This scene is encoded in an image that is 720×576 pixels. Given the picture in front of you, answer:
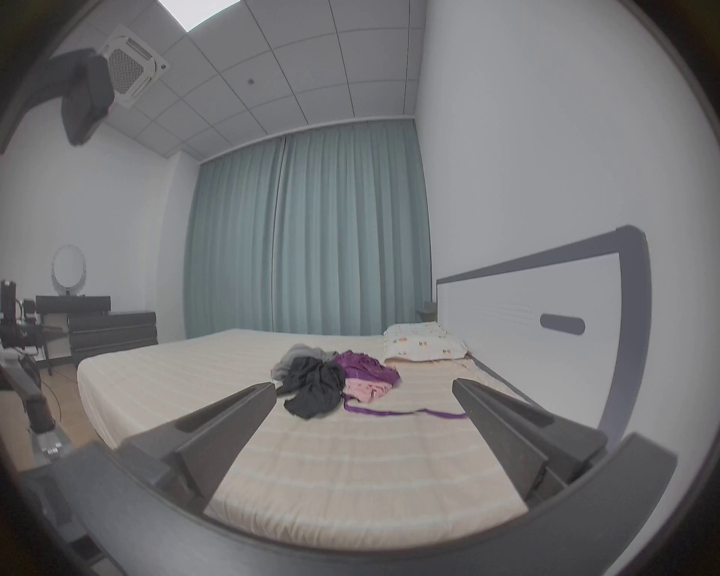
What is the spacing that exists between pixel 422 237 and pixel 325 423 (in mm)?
1825

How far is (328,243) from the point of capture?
198.1 centimetres

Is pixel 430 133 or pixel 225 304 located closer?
pixel 430 133

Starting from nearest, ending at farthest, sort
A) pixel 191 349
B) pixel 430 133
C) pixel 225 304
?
1. pixel 191 349
2. pixel 430 133
3. pixel 225 304

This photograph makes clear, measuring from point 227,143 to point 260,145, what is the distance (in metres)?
0.533

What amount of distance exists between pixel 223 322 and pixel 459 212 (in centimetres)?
272.0

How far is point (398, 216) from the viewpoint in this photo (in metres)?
1.911

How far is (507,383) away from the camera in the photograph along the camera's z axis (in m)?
0.542

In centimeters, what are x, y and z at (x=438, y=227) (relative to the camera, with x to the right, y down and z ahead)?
(67.6, -51.4, 154.4)

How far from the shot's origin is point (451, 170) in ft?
3.650

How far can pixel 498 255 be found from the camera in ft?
2.237

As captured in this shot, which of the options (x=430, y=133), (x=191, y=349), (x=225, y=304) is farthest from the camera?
(x=225, y=304)

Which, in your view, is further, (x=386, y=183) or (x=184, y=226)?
(x=184, y=226)

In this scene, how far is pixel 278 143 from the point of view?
2113mm

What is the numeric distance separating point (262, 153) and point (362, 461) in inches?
123.77

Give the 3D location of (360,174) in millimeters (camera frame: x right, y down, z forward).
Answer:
(15, -1250, 1962)

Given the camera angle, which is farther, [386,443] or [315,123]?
[315,123]

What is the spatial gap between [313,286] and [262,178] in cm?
157.3

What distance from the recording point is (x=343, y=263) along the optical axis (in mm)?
1959

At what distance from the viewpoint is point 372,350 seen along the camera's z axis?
3.808ft

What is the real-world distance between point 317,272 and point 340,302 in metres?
0.393

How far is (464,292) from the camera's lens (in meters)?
1.003

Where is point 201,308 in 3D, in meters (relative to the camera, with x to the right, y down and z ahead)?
(-2.163, 0.274, 2.194)
